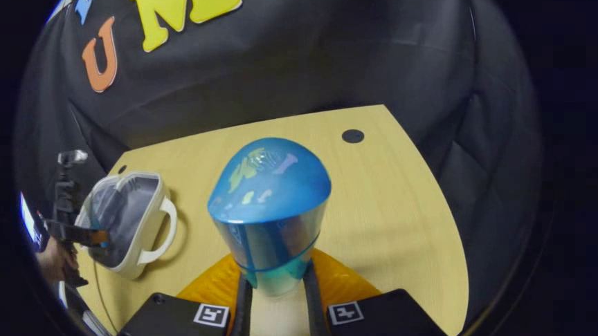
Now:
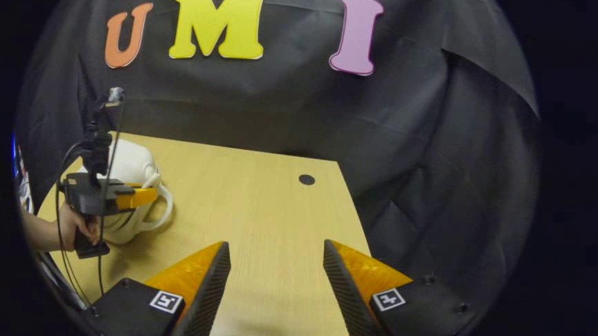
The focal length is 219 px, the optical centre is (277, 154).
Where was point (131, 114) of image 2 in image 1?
[132, 127]
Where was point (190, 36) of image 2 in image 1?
[157, 21]
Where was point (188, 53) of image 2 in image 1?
[162, 38]
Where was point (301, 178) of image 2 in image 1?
[345, 136]
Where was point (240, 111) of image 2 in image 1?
[245, 75]
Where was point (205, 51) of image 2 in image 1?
[178, 27]
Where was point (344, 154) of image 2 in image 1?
[390, 93]
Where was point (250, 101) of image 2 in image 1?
[251, 59]
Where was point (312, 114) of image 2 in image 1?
[335, 52]
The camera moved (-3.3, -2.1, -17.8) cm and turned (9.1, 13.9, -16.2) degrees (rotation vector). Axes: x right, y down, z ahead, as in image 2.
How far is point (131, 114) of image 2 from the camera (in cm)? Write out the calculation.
Same point in image 1: (132, 127)
Lens distortion: too large to triangulate
Estimated depth ≈ 77.7 cm
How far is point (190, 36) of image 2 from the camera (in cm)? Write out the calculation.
Same point in image 1: (157, 21)
Lens distortion: too large to triangulate
Estimated depth ≈ 60.2 cm
